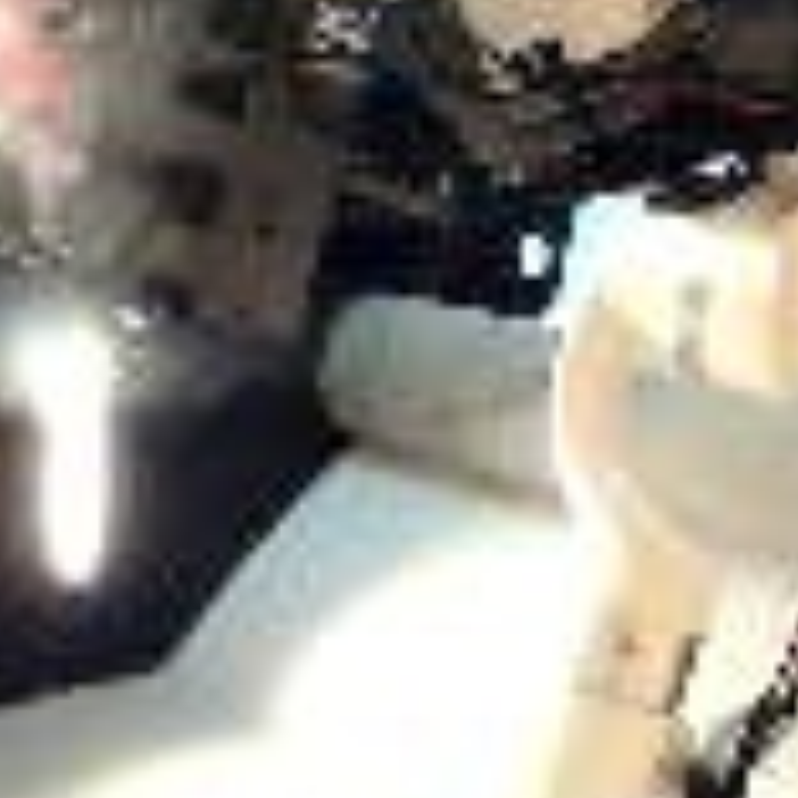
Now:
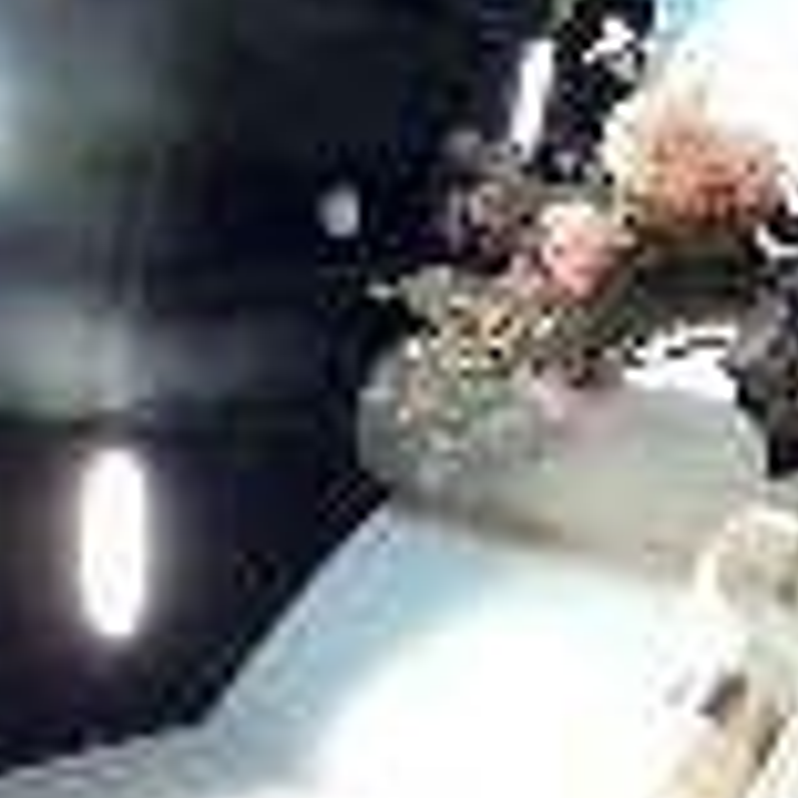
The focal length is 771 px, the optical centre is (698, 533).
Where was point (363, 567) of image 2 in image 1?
[321, 515]
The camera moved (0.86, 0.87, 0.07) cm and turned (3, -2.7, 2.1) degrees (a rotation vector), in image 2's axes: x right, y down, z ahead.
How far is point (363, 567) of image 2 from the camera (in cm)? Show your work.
Same point in image 1: (321, 515)
Lens distortion: too large to triangulate
Depth ≈ 336.6 cm
